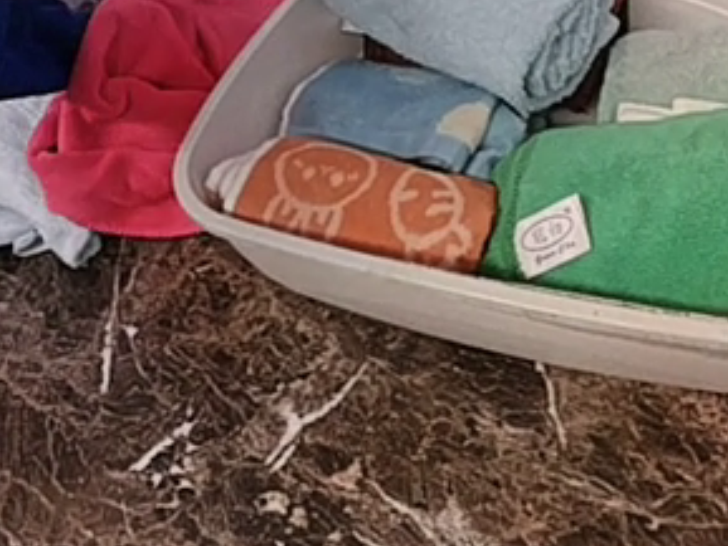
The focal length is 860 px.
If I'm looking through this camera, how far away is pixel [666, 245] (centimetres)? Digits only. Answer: 33.5
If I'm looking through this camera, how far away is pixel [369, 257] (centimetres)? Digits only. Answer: 36.0
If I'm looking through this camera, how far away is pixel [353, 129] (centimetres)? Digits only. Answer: 45.8
